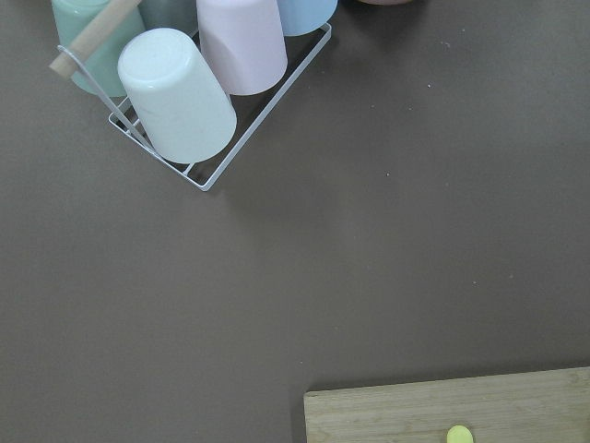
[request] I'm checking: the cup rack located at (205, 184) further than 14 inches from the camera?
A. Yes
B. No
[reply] A. Yes
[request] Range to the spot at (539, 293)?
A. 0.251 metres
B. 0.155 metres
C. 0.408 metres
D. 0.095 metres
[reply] C. 0.408 metres
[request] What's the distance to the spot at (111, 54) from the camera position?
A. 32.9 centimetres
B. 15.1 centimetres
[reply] A. 32.9 centimetres
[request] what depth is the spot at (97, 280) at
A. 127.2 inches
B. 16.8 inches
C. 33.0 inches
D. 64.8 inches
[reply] B. 16.8 inches
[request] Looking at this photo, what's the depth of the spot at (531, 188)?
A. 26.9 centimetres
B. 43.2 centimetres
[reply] B. 43.2 centimetres
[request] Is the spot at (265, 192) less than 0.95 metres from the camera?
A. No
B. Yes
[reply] B. Yes
